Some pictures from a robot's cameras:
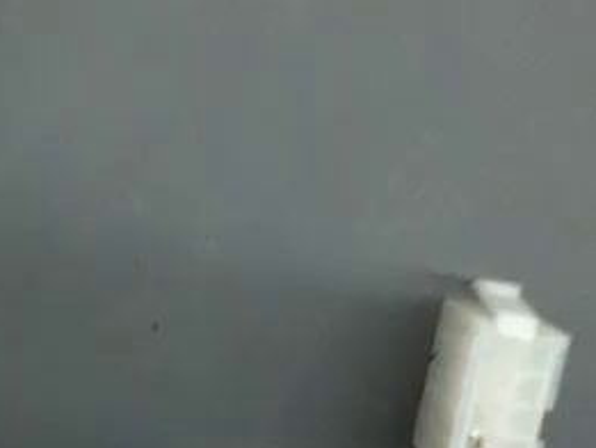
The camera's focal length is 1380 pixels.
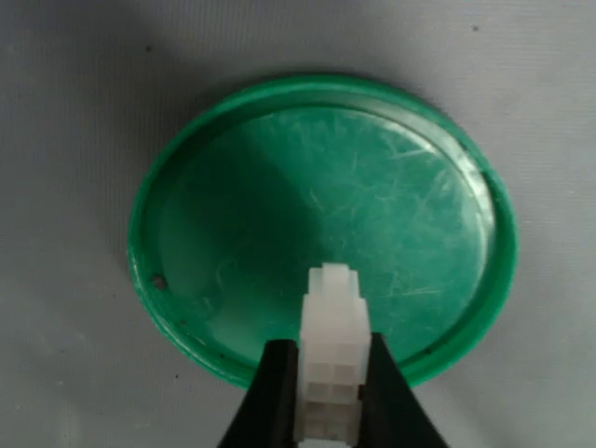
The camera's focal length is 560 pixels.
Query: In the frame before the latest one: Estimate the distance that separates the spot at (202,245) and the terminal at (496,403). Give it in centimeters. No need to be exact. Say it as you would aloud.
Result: Five centimetres
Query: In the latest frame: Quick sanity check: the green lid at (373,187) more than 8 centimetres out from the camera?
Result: Yes
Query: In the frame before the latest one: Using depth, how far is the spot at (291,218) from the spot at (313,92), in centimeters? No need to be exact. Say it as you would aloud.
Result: Two centimetres
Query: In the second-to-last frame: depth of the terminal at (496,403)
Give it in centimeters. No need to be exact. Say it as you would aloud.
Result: Eighteen centimetres
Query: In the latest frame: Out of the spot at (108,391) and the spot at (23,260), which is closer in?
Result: The spot at (23,260)
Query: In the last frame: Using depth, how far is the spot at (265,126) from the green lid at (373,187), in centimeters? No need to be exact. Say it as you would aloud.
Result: Three centimetres
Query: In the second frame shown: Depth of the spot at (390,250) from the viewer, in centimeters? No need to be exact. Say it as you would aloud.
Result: Thirteen centimetres
